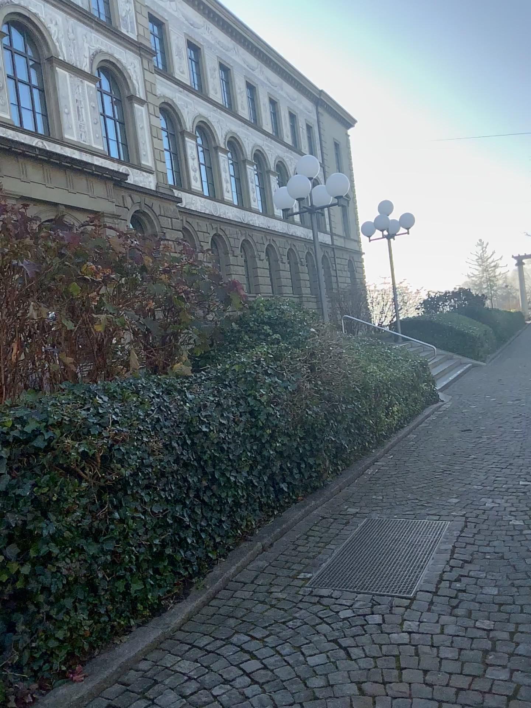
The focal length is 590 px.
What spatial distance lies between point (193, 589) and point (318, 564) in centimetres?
83

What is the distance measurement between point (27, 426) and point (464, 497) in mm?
3562

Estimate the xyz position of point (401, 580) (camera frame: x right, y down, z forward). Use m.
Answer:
(0.82, 1.40, 3.51)

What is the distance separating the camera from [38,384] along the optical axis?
4.18 meters

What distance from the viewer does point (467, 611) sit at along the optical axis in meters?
3.07

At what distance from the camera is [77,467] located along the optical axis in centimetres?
311

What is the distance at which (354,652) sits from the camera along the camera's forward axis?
9.16ft

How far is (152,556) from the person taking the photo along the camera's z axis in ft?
11.3

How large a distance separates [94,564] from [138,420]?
93 centimetres

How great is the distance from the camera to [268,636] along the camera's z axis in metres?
3.02

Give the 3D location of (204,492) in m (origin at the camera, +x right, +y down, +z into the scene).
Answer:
(-0.42, 1.02, 4.10)

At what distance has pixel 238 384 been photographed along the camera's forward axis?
4.91 metres

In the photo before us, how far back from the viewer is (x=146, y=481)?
3.52m

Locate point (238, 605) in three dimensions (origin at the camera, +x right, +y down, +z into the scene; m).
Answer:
(-0.15, 1.50, 3.39)

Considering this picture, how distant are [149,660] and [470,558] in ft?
6.78

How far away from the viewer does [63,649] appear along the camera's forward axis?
276cm
